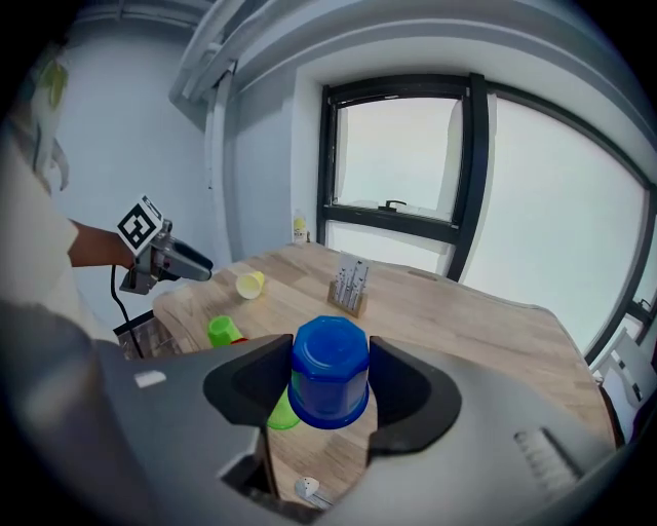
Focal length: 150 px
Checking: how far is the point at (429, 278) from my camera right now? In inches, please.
21.7 inches
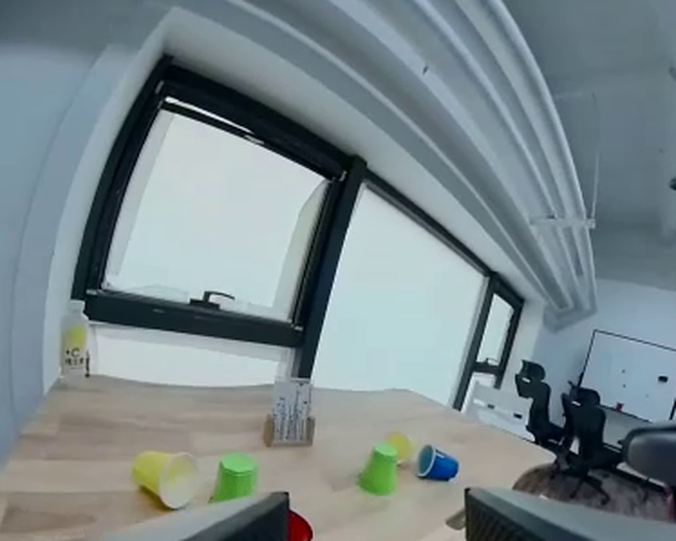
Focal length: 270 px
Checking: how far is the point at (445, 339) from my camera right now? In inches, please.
77.6 inches
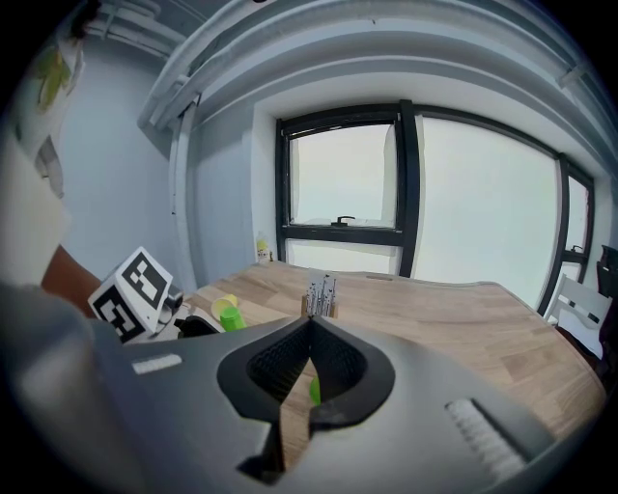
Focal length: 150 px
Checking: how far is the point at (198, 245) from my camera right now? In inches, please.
47.9 inches
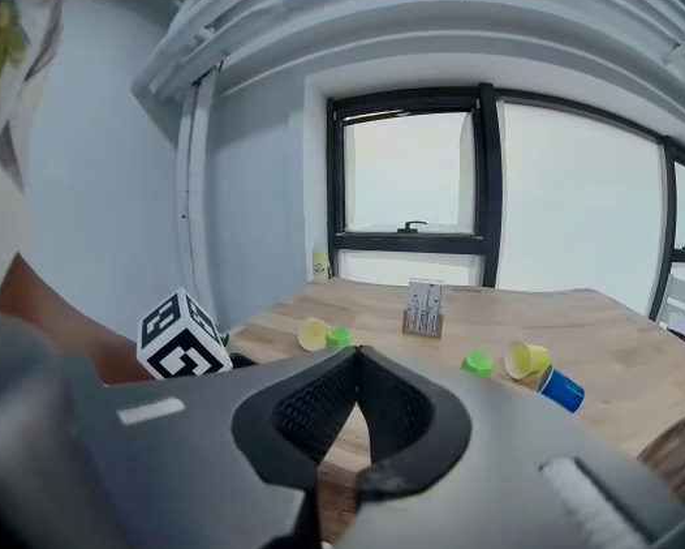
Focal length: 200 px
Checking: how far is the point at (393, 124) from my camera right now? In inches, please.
36.2 inches
